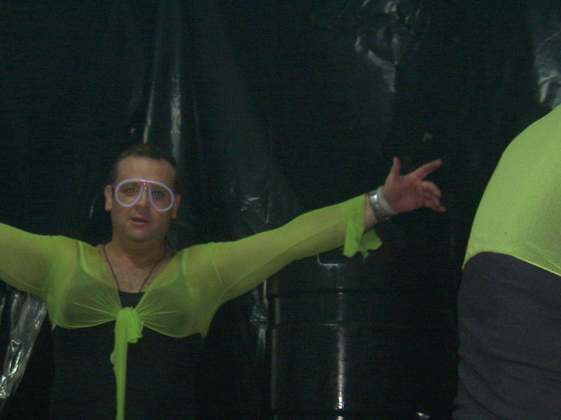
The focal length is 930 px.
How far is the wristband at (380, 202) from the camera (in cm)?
219.0
